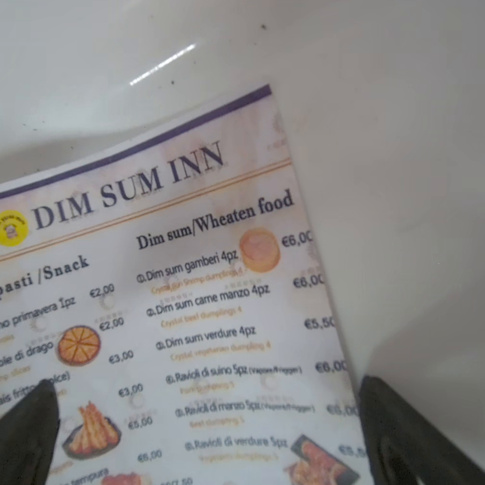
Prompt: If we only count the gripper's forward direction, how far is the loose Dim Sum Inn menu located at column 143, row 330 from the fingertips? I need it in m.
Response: 0.028 metres

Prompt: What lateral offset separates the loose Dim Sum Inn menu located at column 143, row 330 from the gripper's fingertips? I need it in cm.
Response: 2.7 centimetres left

